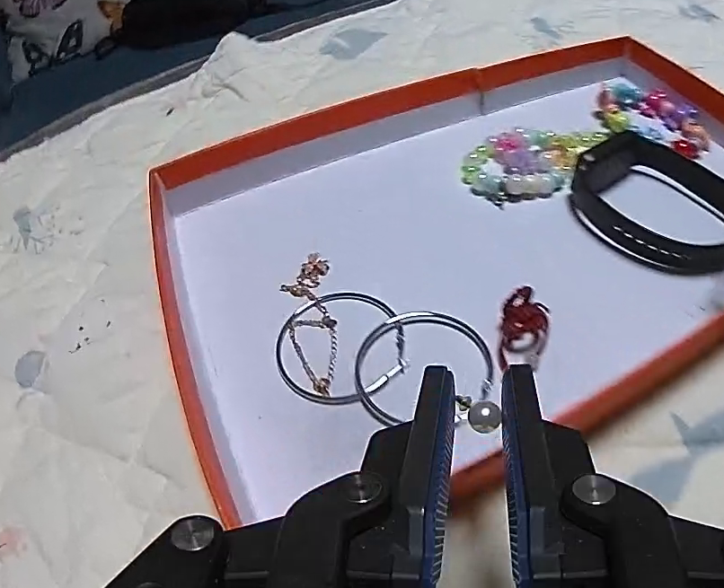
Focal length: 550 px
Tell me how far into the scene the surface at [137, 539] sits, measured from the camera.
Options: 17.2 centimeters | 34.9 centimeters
17.2 centimeters
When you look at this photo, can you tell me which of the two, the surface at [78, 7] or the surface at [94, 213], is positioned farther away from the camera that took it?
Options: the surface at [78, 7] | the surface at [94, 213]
the surface at [78, 7]
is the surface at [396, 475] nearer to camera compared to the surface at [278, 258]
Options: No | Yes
Yes
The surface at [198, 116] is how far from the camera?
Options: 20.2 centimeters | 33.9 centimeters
33.9 centimeters
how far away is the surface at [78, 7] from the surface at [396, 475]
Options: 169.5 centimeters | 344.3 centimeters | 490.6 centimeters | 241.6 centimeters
169.5 centimeters
